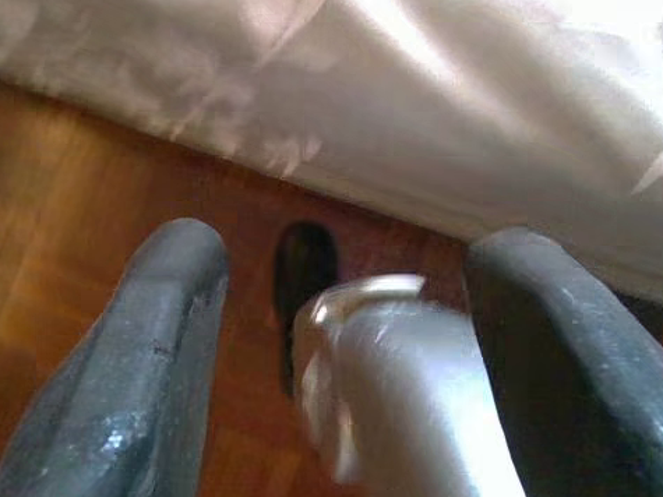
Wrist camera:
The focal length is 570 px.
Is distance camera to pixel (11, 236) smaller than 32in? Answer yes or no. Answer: yes
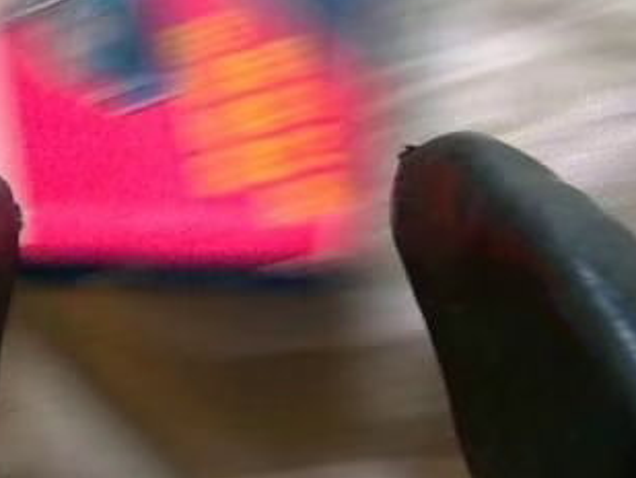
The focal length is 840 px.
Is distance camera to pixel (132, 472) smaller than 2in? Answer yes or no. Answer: no
